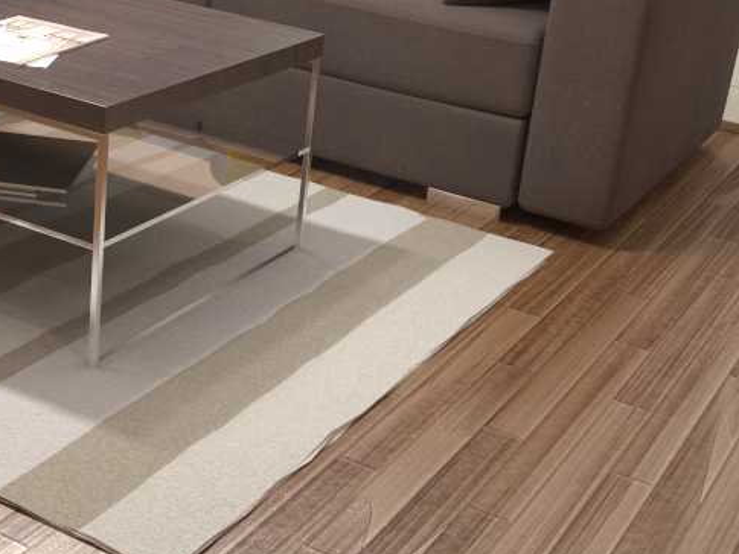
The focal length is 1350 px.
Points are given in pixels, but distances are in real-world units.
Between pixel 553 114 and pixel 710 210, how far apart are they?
746 mm

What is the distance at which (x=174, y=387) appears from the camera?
105 inches

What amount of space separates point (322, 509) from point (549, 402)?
0.67 m

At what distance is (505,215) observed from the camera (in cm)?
382

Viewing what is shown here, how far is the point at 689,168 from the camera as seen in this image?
174 inches

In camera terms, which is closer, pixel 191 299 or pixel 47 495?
pixel 47 495

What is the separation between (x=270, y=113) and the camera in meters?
3.97

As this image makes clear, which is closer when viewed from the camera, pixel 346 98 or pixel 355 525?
pixel 355 525

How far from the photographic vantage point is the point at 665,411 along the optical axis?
113 inches

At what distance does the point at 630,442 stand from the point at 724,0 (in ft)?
6.20

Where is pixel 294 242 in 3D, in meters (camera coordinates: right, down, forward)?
(-0.19, -0.09, 3.40)

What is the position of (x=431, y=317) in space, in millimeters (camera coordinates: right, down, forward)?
(141, 92, 3122)

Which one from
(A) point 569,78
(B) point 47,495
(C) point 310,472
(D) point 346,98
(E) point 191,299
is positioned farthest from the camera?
(D) point 346,98

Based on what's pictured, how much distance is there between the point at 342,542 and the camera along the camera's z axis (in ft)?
7.46

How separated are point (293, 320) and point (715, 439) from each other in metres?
0.92

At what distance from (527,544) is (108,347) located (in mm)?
972

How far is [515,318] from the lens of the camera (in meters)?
3.19

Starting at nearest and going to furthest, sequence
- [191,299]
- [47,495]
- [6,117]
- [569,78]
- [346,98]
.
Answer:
[47,495], [191,299], [6,117], [569,78], [346,98]

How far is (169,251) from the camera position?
10.8 ft

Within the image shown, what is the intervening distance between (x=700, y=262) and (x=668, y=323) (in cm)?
45

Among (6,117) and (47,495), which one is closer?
(47,495)

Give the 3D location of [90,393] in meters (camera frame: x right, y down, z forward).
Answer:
(-0.54, 0.23, 2.60)

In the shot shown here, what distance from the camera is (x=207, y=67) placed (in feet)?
9.21
